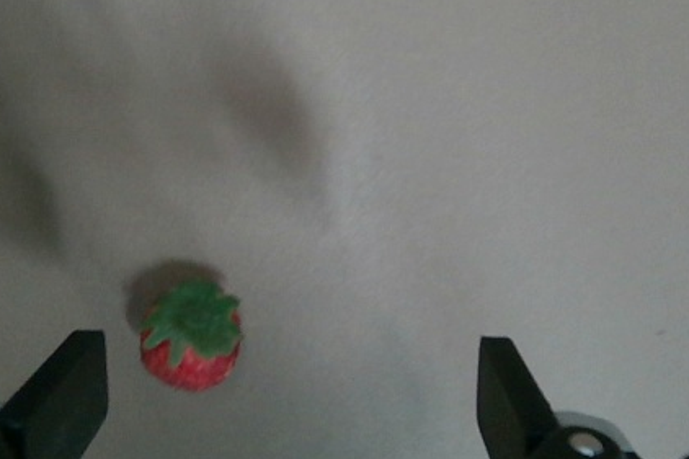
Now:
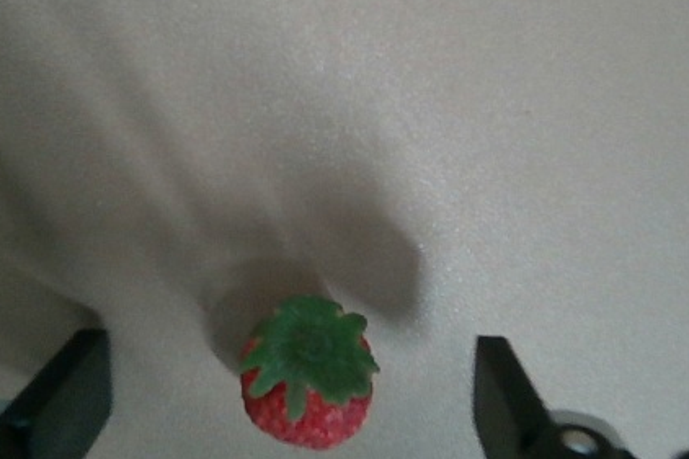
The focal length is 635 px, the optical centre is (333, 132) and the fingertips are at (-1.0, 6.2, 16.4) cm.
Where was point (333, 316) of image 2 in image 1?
[214, 297]
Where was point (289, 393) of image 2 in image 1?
[172, 348]
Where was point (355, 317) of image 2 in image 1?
[230, 299]
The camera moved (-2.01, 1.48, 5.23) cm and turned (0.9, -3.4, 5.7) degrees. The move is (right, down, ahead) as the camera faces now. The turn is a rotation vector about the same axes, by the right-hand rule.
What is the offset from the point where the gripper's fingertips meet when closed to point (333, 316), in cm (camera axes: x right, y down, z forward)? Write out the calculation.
Match in image 1: (214, 297)
Lens distortion: small
Corrected for the turn = (214, 297) rotated by (-0.9, 3.4, -5.7) degrees = (269, 315)
Disparity in x = 269 − 333 = -64 px
Pixels from centre = 269 − 333 = -64 px
Depth = (focal length × move right − pixels from centre × move ahead) / disparity = (635 × (-2.01) − (-64) × 5.23) / (-64) = (-1276.35 − (-334.72)) / (-64) = -941.63 / (-64) = 14.7 cm
Right of the camera = (x − centre x) × depth / focal length = (333 − 333) × 14.7 / 635 = 0.0 cm
Down from the camera = (y − centre y) × depth / focal length = (316 − 132) × 14.7 / 635 = 4.3 cm
Offset = (right, down, depth) − fingertips = (0.0, 4.3, 14.7) − (-1.0, 6.2, 16.4) = (1.0, -1.9, -1.7) cm
Is that point where the fingertips would close? no
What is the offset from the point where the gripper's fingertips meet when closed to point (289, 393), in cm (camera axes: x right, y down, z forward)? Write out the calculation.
Match in image 1: (172, 348)
Lens distortion: small
Corrected for the turn = (172, 348) rotated by (-0.9, 3.4, -5.7) degrees = (233, 369)
Disparity in x = 233 − 289 = -56 px
Pixels from centre = 233 − 333 = -100 px
Depth = (focal length × move right − pixels from centre × move ahead) / disparity = (635 × (-2.01) − (-100) × 5.23) / (-56) = (-1276.35 − (-523)) / (-56) = -753.35 / (-56) = 13.5 cm
Right of the camera = (x − centre x) × depth / focal length = (289 − 333) × 13.5 / 635 = -0.9 cm
Down from the camera = (y − centre y) × depth / focal length = (393 − 132) × 13.5 / 635 = 5.5 cm
Offset = (right, down, depth) − fingertips = (-0.9, 5.5, 13.5) − (-1.0, 6.2, 16.4) = (0.1, -0.7, -2.9) cm
Is that point where the fingertips would close? maybe
